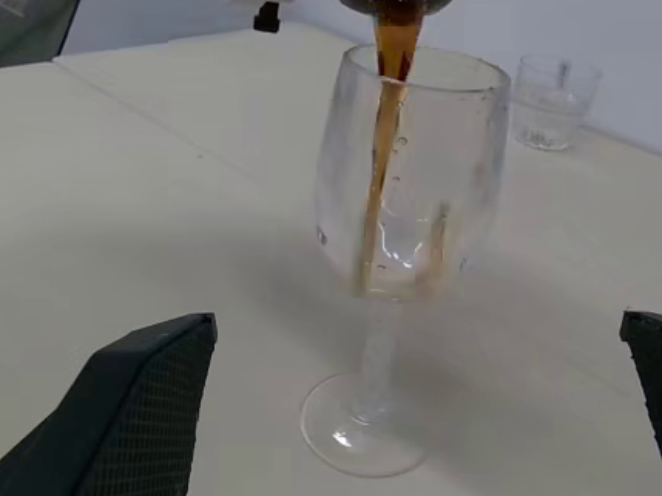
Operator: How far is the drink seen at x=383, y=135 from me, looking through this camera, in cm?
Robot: Looks like 20 cm.
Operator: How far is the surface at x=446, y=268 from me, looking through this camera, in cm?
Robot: Looks like 22 cm.
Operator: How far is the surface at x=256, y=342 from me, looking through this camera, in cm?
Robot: Looks like 34 cm.
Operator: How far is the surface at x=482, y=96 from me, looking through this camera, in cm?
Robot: Looks like 19 cm.
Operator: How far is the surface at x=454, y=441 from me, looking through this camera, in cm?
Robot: Looks like 30 cm.
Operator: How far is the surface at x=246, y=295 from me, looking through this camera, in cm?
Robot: Looks like 38 cm.
